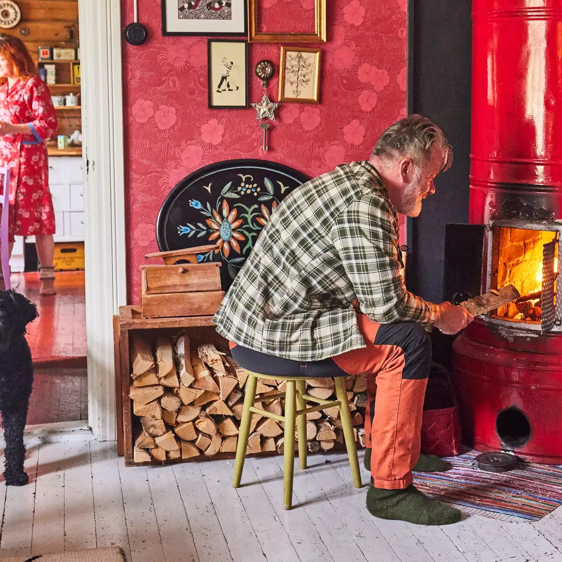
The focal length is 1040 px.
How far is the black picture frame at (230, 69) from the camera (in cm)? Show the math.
Edges: (228, 39), (228, 108)
True size ~ 27.0 cm
Size in pixels = 108 - 39 = 69 px
Depth = focal length * true size / size in pixels = 1040 * 27.0 / 69 = 407.0 cm
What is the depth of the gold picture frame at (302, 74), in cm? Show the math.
Edges: (300, 47), (300, 103)
True size ~ 22.4 cm
Size in pixels = 103 - 47 = 56 px
Depth = focal length * true size / size in pixels = 1040 * 22.4 / 56 = 416.0 cm
